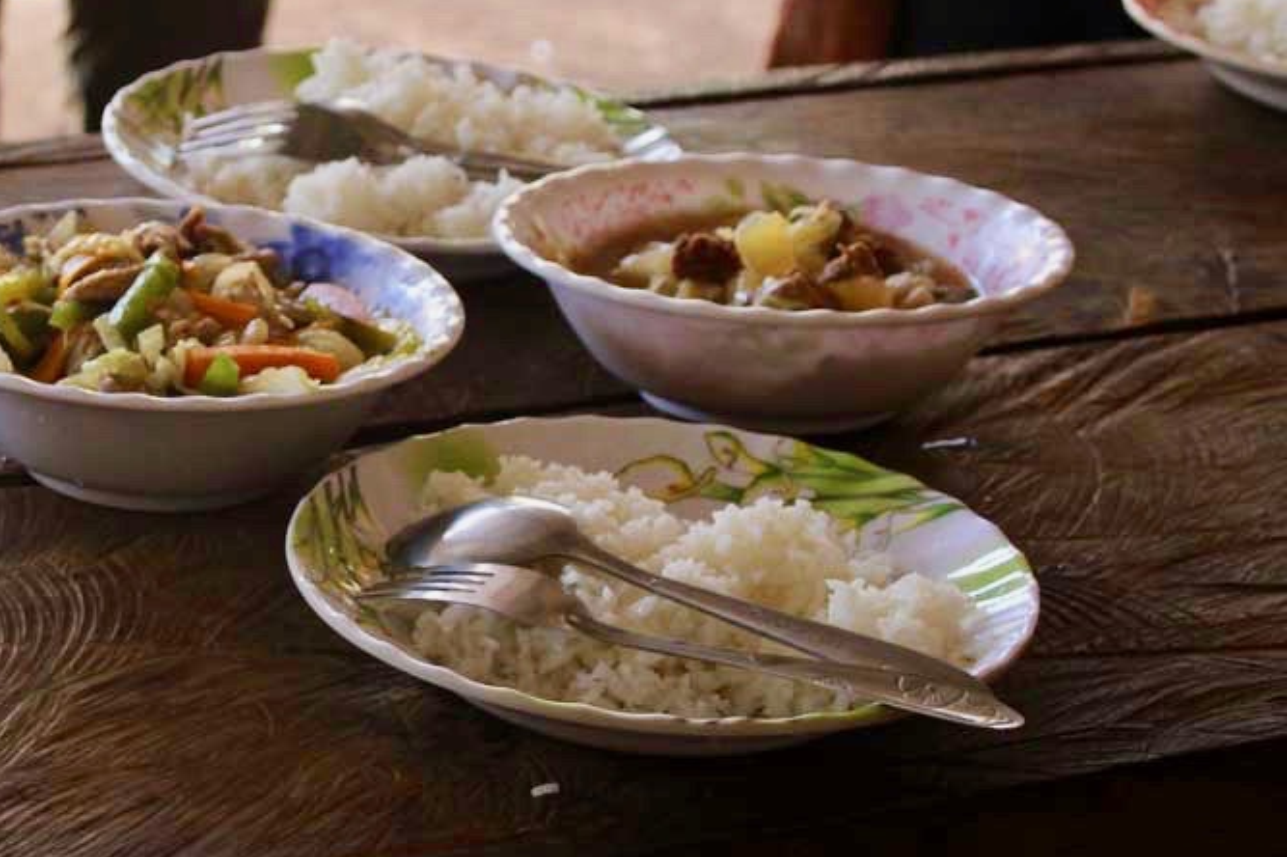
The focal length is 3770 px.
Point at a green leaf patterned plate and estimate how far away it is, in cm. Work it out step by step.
Position in the image: (687, 491)
Edges: (284, 541), (1029, 568)
Span in pixels = √((1029 - 284)² + (568 - 541)²) = 745 px
Physical span ≈ 22.8 cm
Depth = focal length × physical span / span in pixels = 3770 × 22.8 / 745 = 115.4 cm
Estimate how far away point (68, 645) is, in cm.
112.6
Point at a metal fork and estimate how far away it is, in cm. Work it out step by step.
Position in the image: (574, 616)
Edges: (357, 593), (1019, 718)
Span in pixels = √((1019 - 357)² + (718 - 593)²) = 674 px
Physical span ≈ 19.2 cm
Depth = focal length × physical span / span in pixels = 3770 × 19.2 / 674 = 107.4 cm
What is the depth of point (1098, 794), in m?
1.093
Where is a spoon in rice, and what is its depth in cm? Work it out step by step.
Position in the image: (566, 543)
Edges: (404, 529), (1019, 715)
Span in pixels = √((1019 - 404)² + (715 - 529)²) = 643 px
Physical span ≈ 18.8 cm
Depth = focal length × physical span / span in pixels = 3770 × 18.8 / 643 = 110.2 cm
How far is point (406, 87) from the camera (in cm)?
149.8
